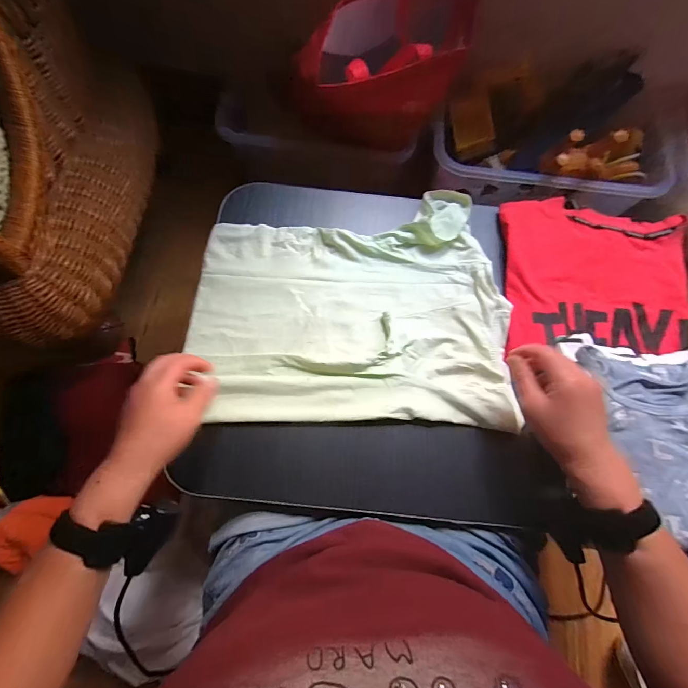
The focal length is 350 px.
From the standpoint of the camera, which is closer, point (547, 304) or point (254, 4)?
point (547, 304)

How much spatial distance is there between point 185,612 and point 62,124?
0.834 m

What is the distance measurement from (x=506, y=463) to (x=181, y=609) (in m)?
0.567

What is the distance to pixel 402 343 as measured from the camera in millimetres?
499

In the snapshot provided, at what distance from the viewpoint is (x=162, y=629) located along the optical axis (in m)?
0.559

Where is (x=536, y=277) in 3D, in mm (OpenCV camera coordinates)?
(287, -101, 530)

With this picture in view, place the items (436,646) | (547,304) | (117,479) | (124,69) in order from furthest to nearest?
(124,69), (547,304), (117,479), (436,646)

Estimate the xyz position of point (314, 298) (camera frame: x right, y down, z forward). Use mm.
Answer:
(-44, -68, 522)

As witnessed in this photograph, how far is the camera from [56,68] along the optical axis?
1.872 feet

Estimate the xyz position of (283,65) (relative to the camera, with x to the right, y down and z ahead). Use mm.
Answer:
(-118, -540, 681)

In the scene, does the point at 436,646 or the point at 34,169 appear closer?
the point at 436,646

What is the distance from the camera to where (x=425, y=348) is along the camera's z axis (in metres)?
0.500

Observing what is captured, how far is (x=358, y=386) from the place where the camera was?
1.569 feet

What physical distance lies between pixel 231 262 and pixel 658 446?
0.606m

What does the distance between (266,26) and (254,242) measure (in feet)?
1.471

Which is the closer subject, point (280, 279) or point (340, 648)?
point (340, 648)

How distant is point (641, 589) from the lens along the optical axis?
31.4cm

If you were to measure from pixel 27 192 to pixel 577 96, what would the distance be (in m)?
1.146

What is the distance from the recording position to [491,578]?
1.333 ft

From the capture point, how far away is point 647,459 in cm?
41.2

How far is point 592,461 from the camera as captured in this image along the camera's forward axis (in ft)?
1.141

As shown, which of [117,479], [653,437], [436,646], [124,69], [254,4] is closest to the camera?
[436,646]

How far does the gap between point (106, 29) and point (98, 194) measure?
14.22 inches
